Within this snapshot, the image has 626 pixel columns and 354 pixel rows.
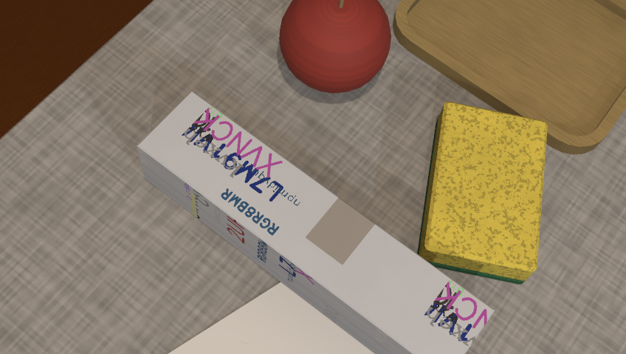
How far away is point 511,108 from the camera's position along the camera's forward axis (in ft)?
1.712

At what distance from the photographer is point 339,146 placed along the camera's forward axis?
513 mm

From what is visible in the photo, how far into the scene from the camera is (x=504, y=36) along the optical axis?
0.554m

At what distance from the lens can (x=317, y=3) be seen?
482mm

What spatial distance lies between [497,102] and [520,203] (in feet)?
0.259

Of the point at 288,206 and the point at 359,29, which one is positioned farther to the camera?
the point at 359,29

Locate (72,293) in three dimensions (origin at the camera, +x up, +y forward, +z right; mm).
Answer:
(-64, 460, -133)

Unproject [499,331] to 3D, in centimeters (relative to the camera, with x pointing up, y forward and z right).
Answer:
(-8.8, 47.1, 10.6)

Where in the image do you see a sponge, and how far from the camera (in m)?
(484, 193), 0.478 m

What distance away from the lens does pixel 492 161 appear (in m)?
0.487

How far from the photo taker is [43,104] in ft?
1.669

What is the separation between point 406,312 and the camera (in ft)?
1.394

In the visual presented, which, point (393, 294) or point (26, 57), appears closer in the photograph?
point (393, 294)

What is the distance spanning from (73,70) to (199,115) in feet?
2.852

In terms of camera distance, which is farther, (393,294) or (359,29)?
(359,29)

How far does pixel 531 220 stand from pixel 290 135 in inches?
6.02

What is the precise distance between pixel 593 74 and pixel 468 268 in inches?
6.67

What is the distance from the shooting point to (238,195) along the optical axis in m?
0.445
